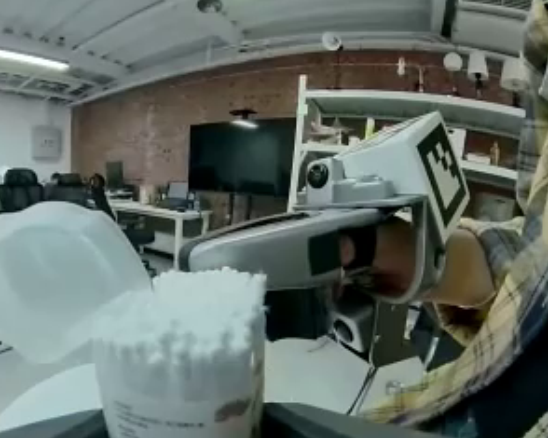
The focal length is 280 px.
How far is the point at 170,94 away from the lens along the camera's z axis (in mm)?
3575

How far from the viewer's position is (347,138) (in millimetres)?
2390

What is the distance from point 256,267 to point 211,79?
12.246 ft

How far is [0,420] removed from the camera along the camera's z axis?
235 mm

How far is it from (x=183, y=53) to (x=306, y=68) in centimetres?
169.6

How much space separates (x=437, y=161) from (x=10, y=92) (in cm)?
575.9

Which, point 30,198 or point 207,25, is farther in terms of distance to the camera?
point 207,25

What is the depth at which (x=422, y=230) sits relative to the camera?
6.16 inches

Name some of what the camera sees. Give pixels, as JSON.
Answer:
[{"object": "cotton swab container", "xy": [185, 422]}]

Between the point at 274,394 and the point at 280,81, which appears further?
the point at 280,81

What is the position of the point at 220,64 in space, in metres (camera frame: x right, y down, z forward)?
(-0.538, -1.851, 3.211)

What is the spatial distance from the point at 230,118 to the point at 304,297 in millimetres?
3344

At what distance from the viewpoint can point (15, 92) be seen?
338.4cm

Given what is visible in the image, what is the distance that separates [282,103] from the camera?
3.044m

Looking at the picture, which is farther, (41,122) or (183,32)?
(41,122)

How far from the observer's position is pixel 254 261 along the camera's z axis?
0.130 m

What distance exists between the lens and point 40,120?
12.694 ft

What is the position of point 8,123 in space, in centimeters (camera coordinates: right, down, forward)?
(-418.5, -184.5, 333.2)
